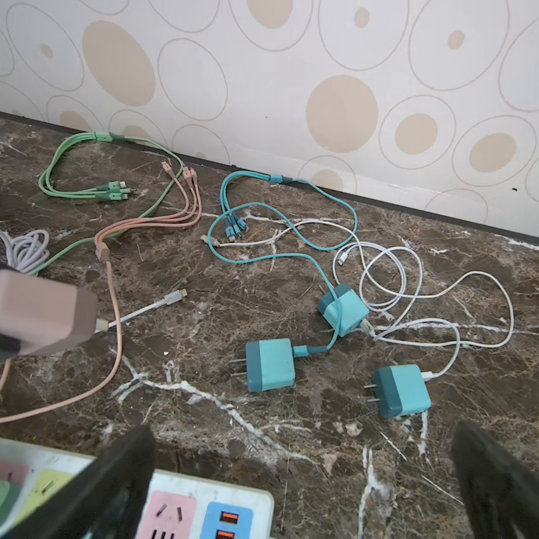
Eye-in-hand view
Operator: Spin the picture a full turn in its own plane. Which side of the teal socket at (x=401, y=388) is the long white power strip on then, left or right?
Robot: Left
Operator: In the picture, if the long white power strip slid a little to the right, would the sideways gap between the long white power strip and the teal socket widen?
Robot: No
